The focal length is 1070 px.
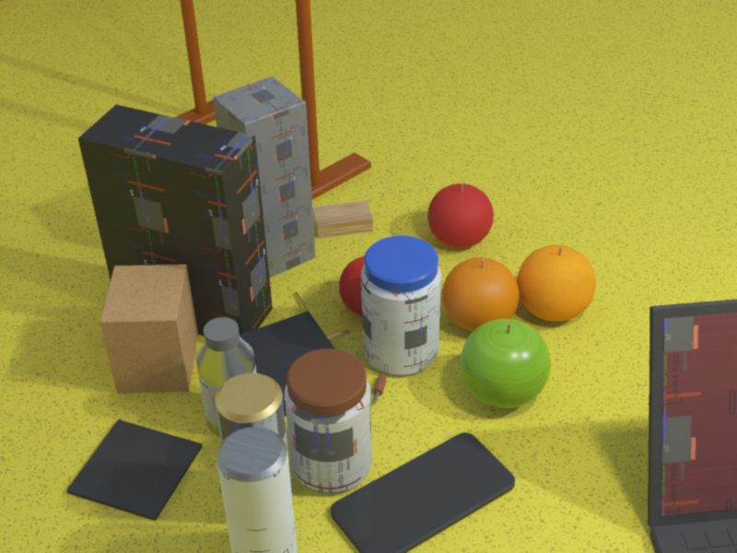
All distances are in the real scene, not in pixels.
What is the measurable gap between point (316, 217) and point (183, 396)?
28.2cm

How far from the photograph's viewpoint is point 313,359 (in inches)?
35.27

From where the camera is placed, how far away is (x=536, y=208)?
1242 millimetres

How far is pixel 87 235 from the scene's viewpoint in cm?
121.7

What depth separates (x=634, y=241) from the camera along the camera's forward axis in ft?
3.912

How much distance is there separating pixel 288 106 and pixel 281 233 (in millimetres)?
148

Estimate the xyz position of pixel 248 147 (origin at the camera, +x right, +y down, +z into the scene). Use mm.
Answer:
(-109, -118, 969)

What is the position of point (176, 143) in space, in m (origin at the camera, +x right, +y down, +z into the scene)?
(-0.175, -0.121, 0.969)

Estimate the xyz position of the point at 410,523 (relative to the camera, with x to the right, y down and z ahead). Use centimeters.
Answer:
(3.5, 20.7, 89.8)

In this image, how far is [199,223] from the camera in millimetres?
985

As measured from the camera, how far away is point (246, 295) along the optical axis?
3.430ft

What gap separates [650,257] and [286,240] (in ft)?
1.309

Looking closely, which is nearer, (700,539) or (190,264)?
(700,539)

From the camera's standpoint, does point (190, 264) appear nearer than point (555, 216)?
Yes

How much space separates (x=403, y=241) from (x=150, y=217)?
0.239 m

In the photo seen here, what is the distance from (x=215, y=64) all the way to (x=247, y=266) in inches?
22.45

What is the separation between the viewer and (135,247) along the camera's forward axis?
1042 millimetres

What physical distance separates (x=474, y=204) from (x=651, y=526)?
15.97 inches

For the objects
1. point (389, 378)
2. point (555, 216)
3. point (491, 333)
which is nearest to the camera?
point (491, 333)

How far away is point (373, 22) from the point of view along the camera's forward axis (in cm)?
160.2

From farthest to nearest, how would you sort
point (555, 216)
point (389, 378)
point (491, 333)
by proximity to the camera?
point (555, 216) → point (389, 378) → point (491, 333)

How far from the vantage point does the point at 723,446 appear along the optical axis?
87.2 cm

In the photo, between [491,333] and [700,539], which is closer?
[700,539]
